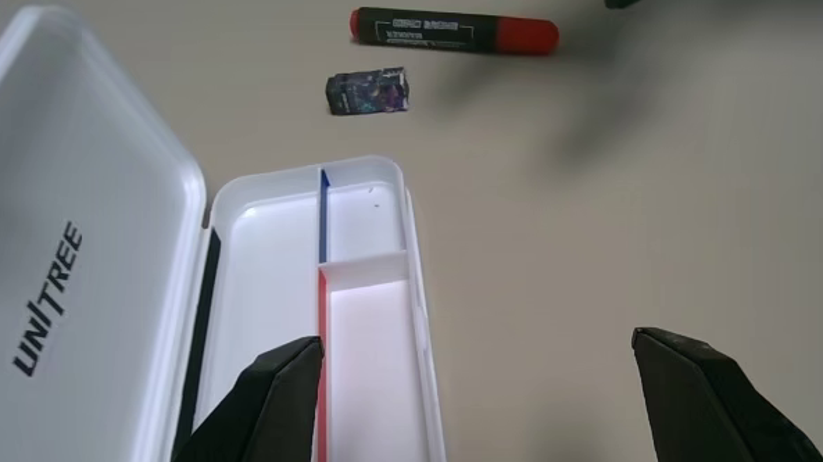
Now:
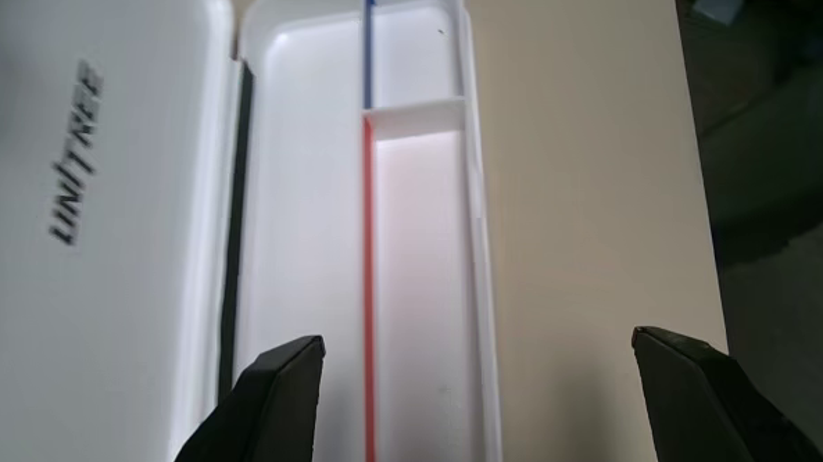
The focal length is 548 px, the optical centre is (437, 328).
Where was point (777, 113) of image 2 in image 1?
out of view
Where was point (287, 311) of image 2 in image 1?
[411, 458]
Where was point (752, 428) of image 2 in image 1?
on the gripper
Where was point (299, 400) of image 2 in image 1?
on the gripper
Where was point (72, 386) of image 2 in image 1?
out of view
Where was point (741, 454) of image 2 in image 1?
on the gripper
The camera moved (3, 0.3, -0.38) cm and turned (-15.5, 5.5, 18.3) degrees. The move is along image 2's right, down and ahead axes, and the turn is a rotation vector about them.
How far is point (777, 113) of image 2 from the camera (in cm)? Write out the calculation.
Match in image 1: out of view, so can't triangulate
Estimated depth ≈ 33.2 cm
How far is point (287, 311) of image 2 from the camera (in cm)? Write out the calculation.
Match in image 1: (411, 458)
Lens distortion: small
With the camera's turn undone = (411, 458) rotated by (15.5, -5.5, -18.3) degrees = (378, 320)
Parallax in x = 378 − 287 = 91 px
Pixels from centre = 378 − 437 = -59 px
Depth = (focal length × move right − pixels from centre × move ahead) / parallax = (548 × 3 − (-59) × (-0.38)) / 91 = (1644 − 22.42) / 91 = 1621.58 / 91 = 17.8 cm
